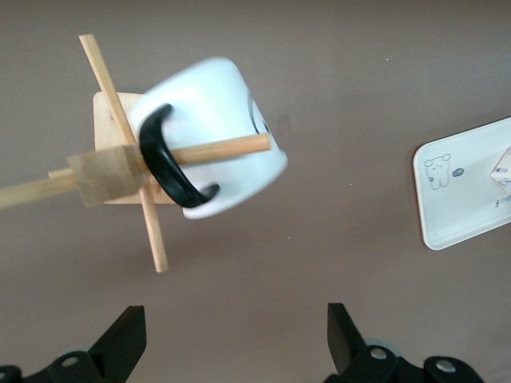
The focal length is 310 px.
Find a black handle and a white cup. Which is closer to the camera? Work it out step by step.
Black handle: at (158, 159), depth ≈ 16.6 cm
White cup: at (210, 99), depth ≈ 20.0 cm
Compare the depths: 16.6 < 20.0
Answer: black handle
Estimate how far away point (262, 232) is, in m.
0.532
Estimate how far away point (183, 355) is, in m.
0.536
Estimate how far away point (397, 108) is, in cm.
55.2
